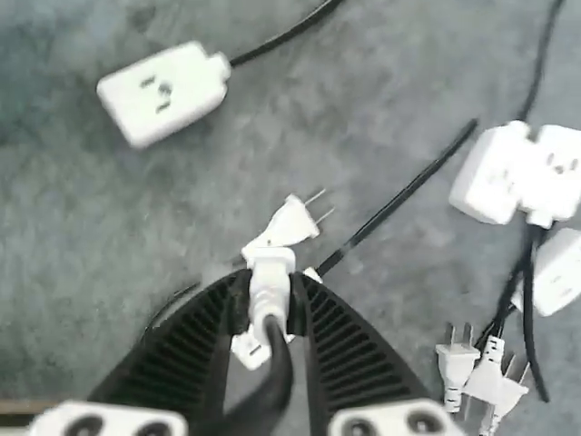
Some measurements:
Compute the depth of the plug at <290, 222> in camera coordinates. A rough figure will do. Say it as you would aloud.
two hundred eight millimetres

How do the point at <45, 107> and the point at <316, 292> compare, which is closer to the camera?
the point at <316, 292>

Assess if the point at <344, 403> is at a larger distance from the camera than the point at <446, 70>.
no

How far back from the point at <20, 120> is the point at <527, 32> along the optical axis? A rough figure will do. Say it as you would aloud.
fifty-four millimetres

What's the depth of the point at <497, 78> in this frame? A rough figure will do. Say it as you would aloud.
two hundred thirty-five millimetres

